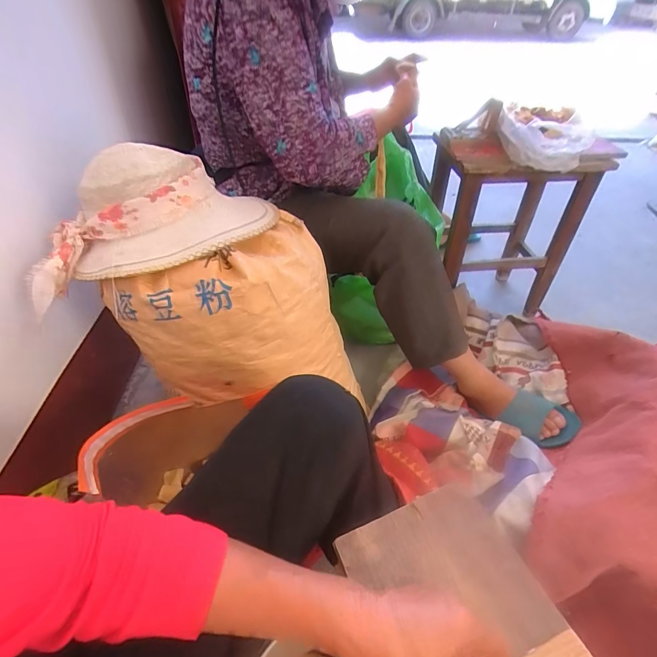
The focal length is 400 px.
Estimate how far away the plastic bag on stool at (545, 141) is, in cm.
83.6
